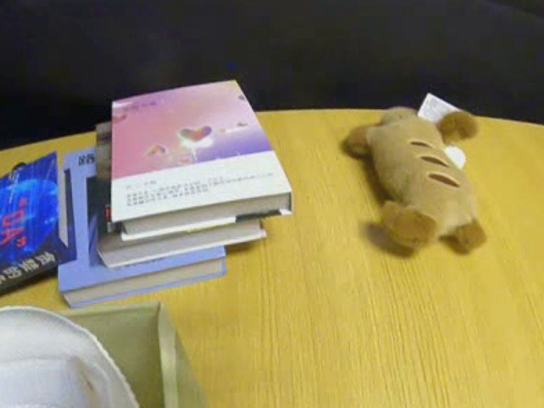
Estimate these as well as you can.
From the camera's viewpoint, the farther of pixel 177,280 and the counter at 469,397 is pixel 177,280.
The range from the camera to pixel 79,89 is 65 cm.
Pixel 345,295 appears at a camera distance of 43 cm.
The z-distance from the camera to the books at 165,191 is 40 cm.
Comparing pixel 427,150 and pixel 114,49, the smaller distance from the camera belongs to pixel 427,150.
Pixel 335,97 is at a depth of 73 cm.
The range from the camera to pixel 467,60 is 69 cm.
